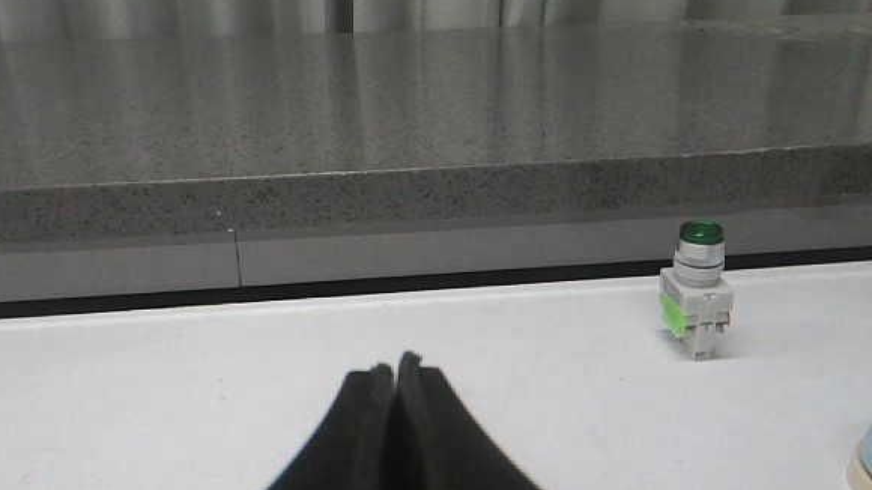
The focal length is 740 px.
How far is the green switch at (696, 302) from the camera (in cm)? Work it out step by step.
Physical size: about 8.4 cm
Endpoints: (696, 220), (696, 358)
Apparent size = 358 - 220 = 138 px
Depth = focal length * physical size / apparent size = 740 * 8.4 / 138 = 45.0 cm
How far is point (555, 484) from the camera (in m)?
0.360
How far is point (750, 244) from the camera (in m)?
0.558
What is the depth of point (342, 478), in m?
0.085
